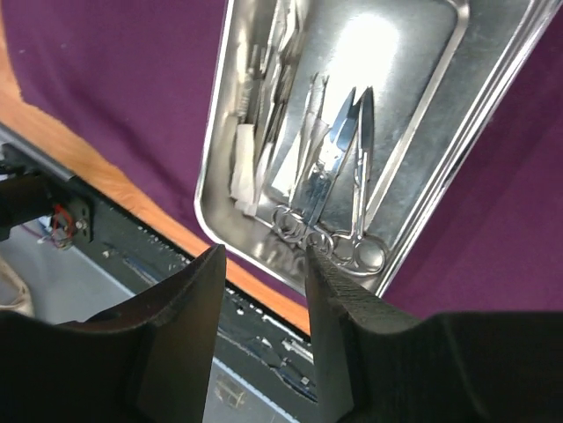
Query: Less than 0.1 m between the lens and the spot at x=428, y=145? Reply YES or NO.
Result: NO
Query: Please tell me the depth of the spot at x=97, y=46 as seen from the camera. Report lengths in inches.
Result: About 13 in
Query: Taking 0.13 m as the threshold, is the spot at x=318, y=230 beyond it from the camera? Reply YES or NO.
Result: YES
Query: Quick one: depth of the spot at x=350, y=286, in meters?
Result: About 0.10 m
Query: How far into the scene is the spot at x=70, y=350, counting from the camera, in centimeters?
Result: About 4 cm
